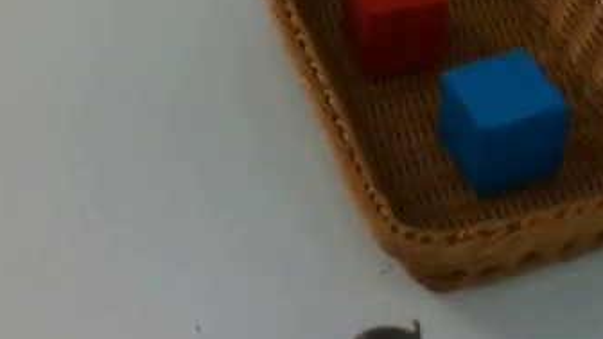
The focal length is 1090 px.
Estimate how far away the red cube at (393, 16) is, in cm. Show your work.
Actual span ≈ 6.3 cm
Endpoints: (345, 23), (448, 9)
Span in the image = √((448 − 345)² + (23 − 9)²) = 104 px
Distance from the camera = focal length × actual span ÷ span in the image = 1090 × 6.3 ÷ 104 = 66.0 cm
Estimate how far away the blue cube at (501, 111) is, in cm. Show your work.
Actual span ≈ 6.9 cm
Endpoints: (484, 59), (525, 182)
Span in the image = √((525 − 484)² + (182 − 59)²) = 130 px
Distance from the camera = focal length × actual span ÷ span in the image = 1090 × 6.9 ÷ 130 = 57.9 cm
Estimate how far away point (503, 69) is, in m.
0.58
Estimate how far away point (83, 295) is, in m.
0.55
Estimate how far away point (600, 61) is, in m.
0.63
